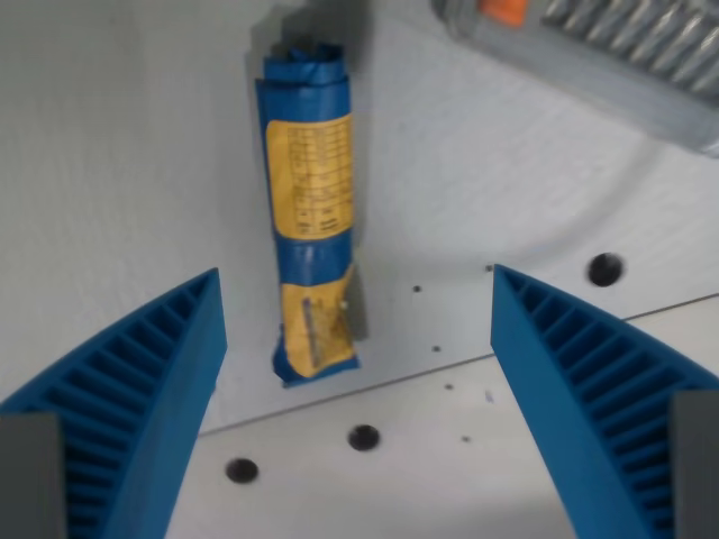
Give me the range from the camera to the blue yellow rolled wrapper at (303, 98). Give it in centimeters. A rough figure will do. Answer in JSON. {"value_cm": 25}
